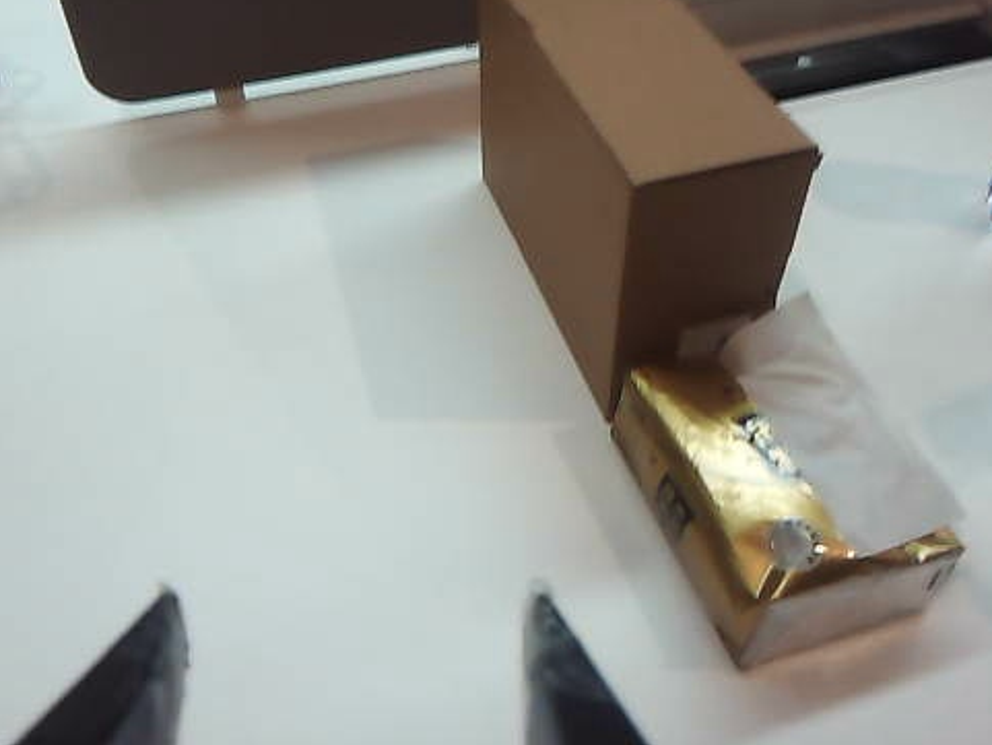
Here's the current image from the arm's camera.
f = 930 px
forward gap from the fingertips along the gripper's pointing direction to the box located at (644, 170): 31.6 cm
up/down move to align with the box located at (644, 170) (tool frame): Down by 8.8 cm
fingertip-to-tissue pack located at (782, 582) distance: 34.5 cm
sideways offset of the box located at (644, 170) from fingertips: Right by 9.4 cm
